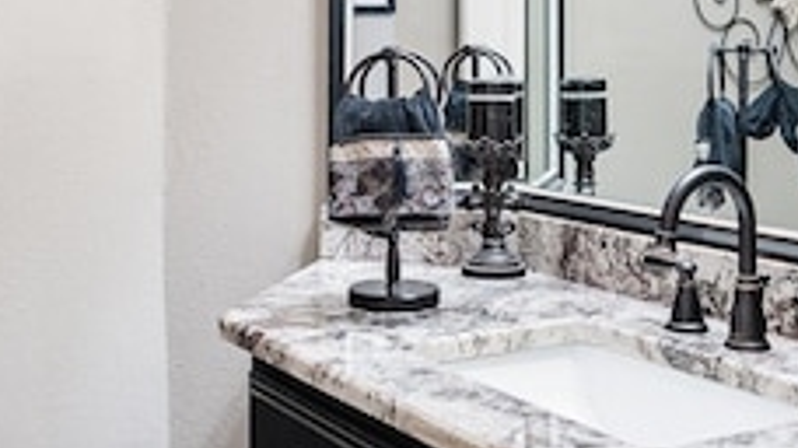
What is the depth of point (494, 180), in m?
2.281
